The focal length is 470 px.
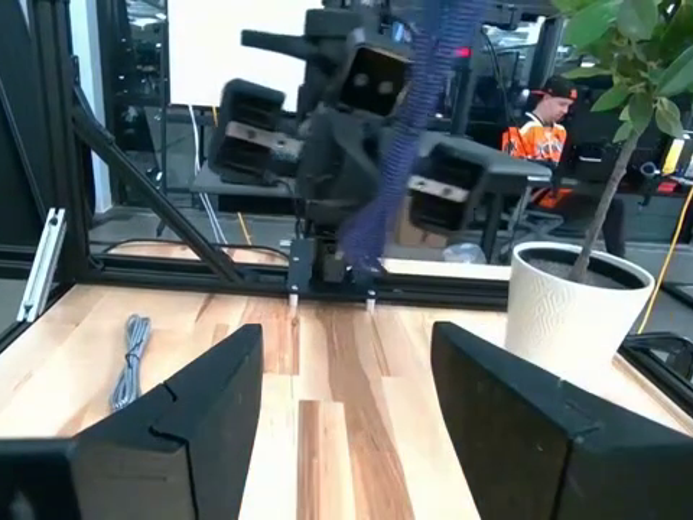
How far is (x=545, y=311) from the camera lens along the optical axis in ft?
1.520

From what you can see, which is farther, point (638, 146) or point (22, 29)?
point (22, 29)

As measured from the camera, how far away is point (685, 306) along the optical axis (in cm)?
289.3

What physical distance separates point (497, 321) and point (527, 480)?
0.605m

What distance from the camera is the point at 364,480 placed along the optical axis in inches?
14.48

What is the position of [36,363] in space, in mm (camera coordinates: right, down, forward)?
(-312, 104, 445)

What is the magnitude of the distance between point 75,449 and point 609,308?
0.480 metres

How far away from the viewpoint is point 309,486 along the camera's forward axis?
1.167ft

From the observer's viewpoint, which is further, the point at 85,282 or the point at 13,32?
the point at 13,32

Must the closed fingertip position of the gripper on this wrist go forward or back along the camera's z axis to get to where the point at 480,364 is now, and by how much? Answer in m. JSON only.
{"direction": "back", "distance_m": 0.027}

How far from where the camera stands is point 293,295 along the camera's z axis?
630 mm

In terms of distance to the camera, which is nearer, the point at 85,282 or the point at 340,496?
the point at 340,496

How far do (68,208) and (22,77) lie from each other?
8.225ft

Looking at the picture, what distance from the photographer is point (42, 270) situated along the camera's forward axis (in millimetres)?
541

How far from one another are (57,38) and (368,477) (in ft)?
1.852

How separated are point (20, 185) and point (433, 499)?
291.6cm

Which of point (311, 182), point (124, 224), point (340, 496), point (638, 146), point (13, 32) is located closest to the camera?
point (311, 182)

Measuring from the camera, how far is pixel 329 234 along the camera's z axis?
0.631 metres

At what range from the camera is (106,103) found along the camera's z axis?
323.7 cm

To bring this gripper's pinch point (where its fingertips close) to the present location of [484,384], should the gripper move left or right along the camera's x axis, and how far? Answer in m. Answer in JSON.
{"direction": "right", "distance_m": 0.021}

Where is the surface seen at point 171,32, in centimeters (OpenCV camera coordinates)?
(-108.3, -140.4, 280.0)

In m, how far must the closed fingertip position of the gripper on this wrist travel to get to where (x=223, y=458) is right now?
0.046

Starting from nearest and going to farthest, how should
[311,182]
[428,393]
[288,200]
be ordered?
[311,182] → [428,393] → [288,200]

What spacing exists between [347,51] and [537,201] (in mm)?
2241

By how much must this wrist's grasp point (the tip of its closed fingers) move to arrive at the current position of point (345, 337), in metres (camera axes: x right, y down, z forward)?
(-0.004, 0.074, 0.457)

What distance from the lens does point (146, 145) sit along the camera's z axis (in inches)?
131.79

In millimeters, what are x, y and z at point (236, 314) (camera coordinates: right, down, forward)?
(-140, 68, 584)
